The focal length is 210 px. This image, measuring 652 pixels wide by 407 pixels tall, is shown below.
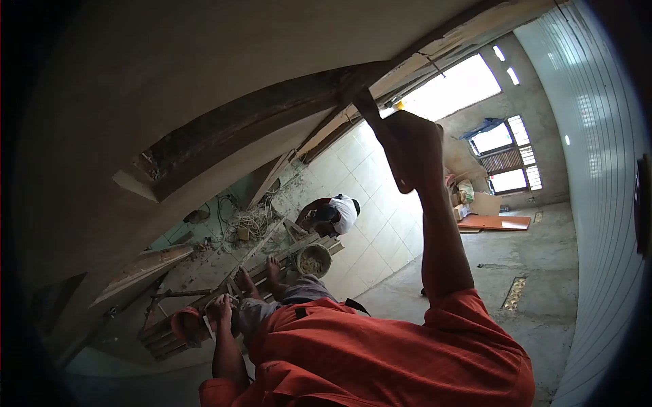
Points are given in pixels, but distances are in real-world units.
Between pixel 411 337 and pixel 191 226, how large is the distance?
2.37 m

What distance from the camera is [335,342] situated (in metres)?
0.26

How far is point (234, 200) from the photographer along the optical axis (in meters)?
2.06

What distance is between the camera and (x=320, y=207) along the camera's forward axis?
2151 mm

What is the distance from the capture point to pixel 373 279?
2.84 metres

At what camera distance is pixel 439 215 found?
273mm

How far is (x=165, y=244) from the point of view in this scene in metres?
1.67

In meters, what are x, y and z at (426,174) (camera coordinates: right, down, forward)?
(0.127, -0.043, 0.257)

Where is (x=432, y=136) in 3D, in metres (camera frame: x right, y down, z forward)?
(0.133, -0.092, 0.241)

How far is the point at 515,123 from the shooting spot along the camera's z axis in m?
2.01

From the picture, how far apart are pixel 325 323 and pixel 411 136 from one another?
34.0cm

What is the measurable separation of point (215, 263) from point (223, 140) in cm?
215.0

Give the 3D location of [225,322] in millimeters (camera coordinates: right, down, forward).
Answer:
(-325, 358, 510)

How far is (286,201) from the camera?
2428mm

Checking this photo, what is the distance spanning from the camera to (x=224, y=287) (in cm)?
109.4
